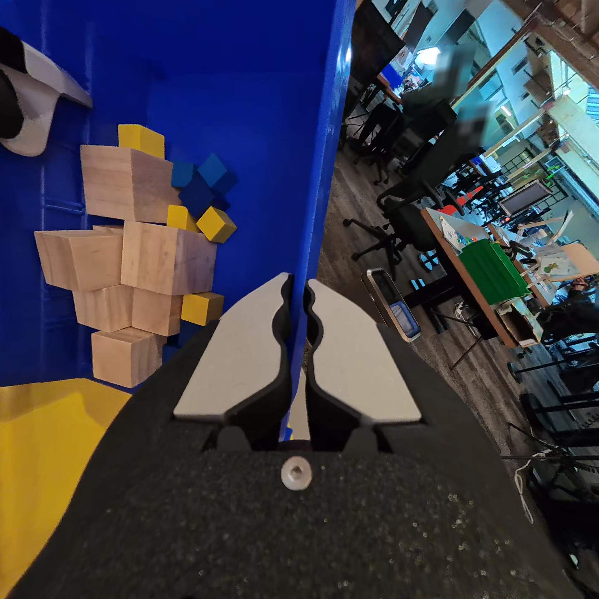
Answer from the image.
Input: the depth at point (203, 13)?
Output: Point (203, 13) sits about 0.167 meters away.
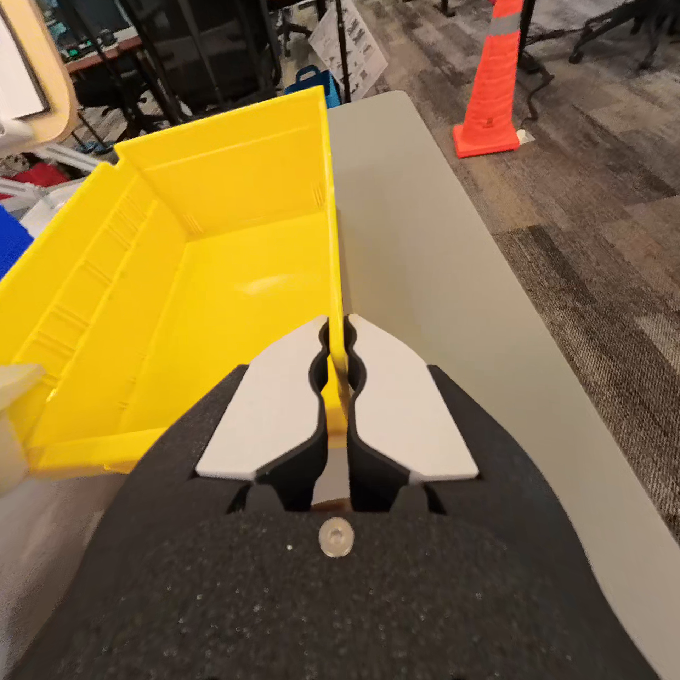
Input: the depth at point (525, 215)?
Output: Point (525, 215) sits about 1.198 meters away.
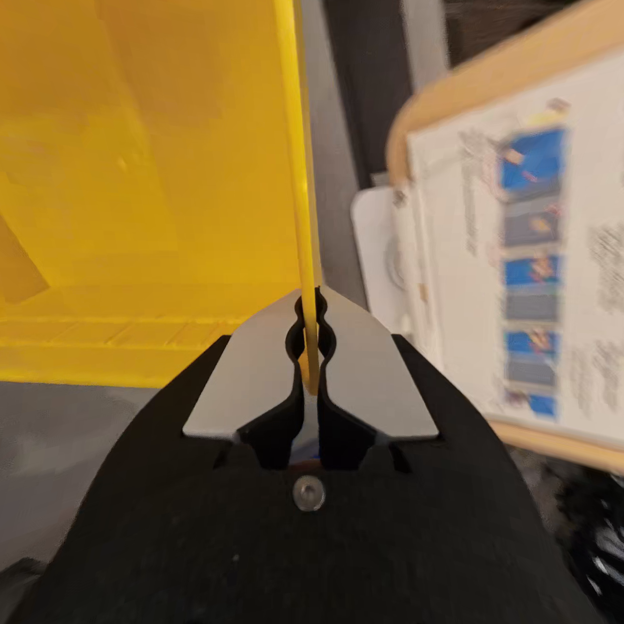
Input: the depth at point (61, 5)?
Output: Point (61, 5) sits about 0.142 meters away.
